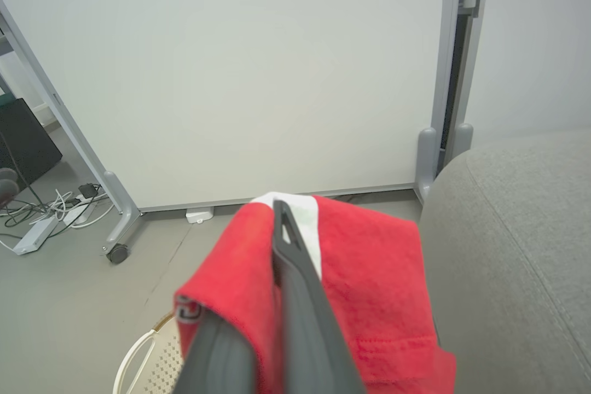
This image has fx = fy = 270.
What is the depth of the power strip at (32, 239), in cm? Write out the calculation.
Actual size ≈ 21.6 cm
Endpoints: (20, 254), (54, 215)
Size in pixels = √((54 - 20)² + (254 - 215)²) = 52 px
Depth = focal length · actual size / size in pixels = 270 · 21.6 / 52 = 112.2 cm
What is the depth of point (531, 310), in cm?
21.2
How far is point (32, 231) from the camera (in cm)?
109.8
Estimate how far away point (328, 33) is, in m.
0.553
